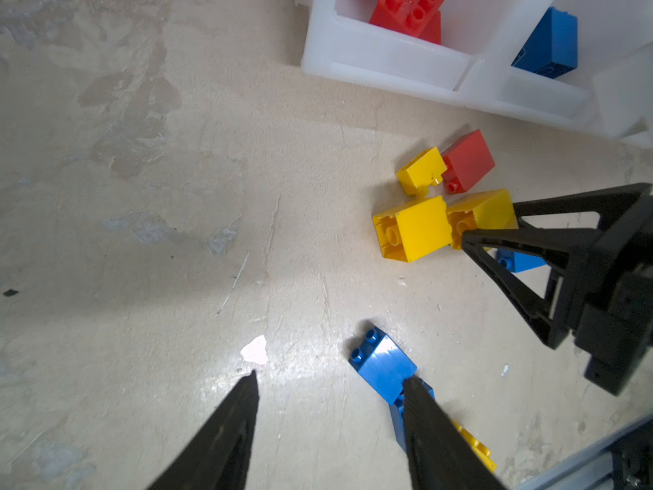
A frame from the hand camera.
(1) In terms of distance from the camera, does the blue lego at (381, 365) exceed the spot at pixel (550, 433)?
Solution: No.
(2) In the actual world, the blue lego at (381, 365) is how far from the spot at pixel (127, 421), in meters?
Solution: About 0.155 meters.
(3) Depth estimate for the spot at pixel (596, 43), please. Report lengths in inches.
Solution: About 8.2 inches.
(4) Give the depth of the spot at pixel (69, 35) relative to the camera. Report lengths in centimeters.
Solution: About 14.2 centimeters.
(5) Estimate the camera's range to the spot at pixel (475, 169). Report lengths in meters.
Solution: About 0.213 meters.
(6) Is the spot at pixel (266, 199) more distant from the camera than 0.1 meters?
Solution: Yes.
